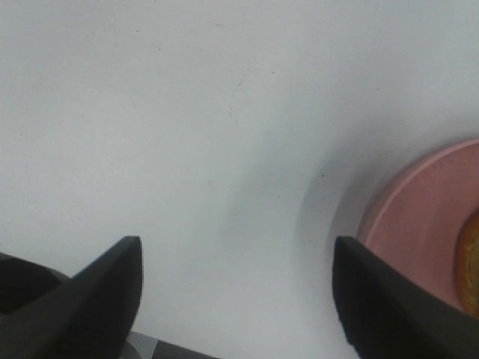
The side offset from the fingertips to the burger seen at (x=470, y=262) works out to 16.5 centimeters to the right.
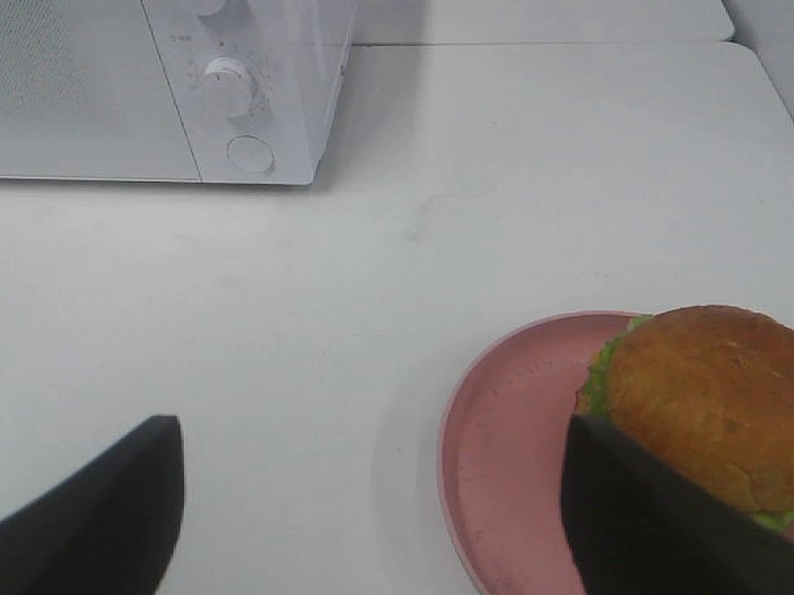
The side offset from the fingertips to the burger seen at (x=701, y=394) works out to 14.3 centimeters to the right.
